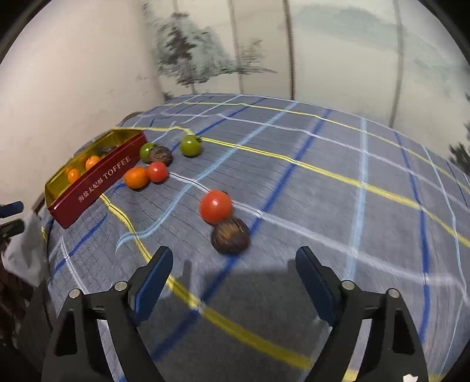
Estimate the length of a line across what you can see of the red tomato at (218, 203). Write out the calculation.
Real span ≈ 3.5 cm
Edges: (199, 214), (230, 198)
Span in pixels = √((230 - 199)² + (214 - 198)²) = 35 px
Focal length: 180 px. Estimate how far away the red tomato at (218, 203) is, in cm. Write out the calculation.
Distance = focal length · real span / span in pixels = 180 · 3.5 / 35 = 18.0 cm
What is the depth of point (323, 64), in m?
0.543
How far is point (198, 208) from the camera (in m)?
0.203
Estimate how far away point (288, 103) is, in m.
0.455
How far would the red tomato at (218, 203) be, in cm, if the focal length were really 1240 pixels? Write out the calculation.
Distance = focal length · real span / span in pixels = 1240 · 3.5 / 35 = 124.0 cm
